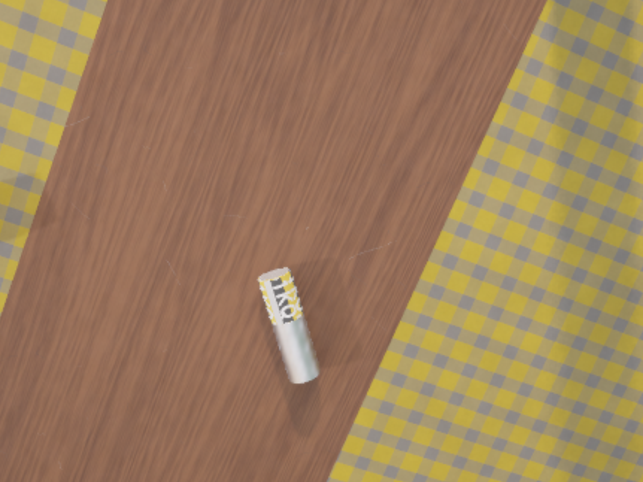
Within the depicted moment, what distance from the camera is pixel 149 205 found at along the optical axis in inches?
14.94

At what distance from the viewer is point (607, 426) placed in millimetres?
438

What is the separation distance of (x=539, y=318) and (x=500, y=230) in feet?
0.223

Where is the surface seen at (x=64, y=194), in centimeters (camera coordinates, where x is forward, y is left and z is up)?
(37.4, 15.2, 2.7)

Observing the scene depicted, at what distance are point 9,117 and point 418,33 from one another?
24.2 centimetres

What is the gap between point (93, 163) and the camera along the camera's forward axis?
1.220ft

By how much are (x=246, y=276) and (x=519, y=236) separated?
0.177m

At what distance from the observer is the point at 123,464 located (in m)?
0.413

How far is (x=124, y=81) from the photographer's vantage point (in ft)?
1.193

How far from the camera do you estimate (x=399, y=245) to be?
39.8cm

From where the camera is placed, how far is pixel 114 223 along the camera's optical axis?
1.247 feet

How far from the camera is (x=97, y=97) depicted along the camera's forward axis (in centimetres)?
36.4

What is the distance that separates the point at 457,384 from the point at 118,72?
0.953 feet

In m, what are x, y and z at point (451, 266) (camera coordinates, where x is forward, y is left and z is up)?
(0.404, -0.084, -0.016)

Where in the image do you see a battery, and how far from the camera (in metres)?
(290, 326), 0.381 metres
